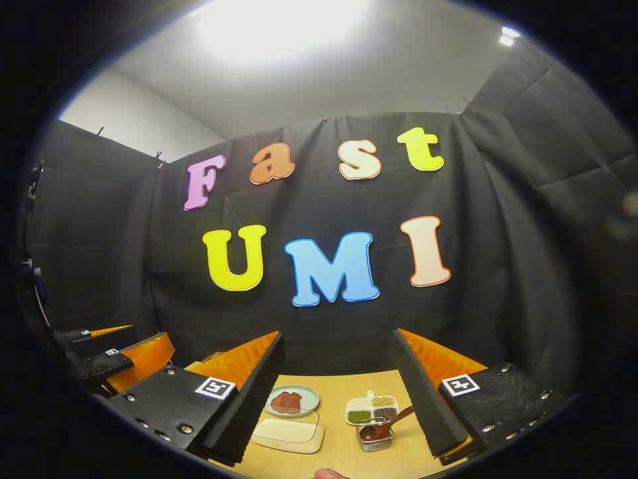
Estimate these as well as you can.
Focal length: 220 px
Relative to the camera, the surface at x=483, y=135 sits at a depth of 68.1 cm.
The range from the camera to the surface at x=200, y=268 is 87.6 cm.
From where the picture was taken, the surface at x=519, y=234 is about 54.2 cm away.
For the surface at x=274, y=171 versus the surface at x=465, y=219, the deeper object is the surface at x=274, y=171.
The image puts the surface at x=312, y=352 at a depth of 75.1 cm.
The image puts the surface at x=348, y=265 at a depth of 80.1 cm.
